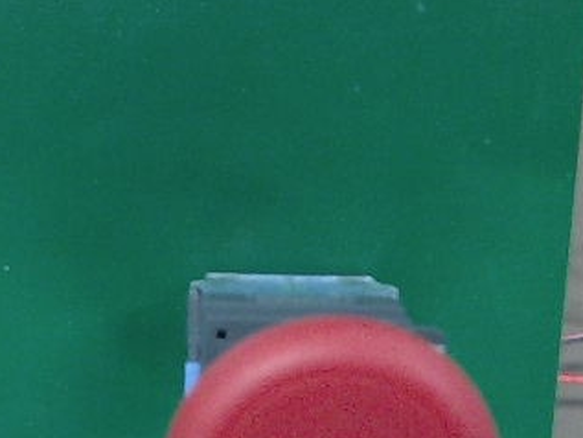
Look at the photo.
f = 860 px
Prompt: Estimate the camera's range to the spot at pixel <74, 148>. [mm]
Response: Roughly 157 millimetres.

Prompt: What's the distance from my viewpoint to the spot at pixel <28, 0>? [mm]
Response: Roughly 154 millimetres.

Prompt: How far does the spot at pixel <59, 299> lie from the point of view of this shot? [mm]
Response: Roughly 159 millimetres.

Prompt: How far into the scene is the spot at pixel <35, 23>, counting from the camera? [mm]
Response: Roughly 154 millimetres.

Prompt: Estimate the distance from the camera to the spot at pixel <179, 194>. [mm]
Response: Roughly 160 millimetres.

Prompt: How far is the spot at pixel <179, 194> away from the spot at pixel <146, 286>? [mm]
Response: Roughly 19 millimetres.

Prompt: How far is the spot at pixel <59, 299> away from the spot at pixel <35, 23>? [mm]
Response: Roughly 51 millimetres.

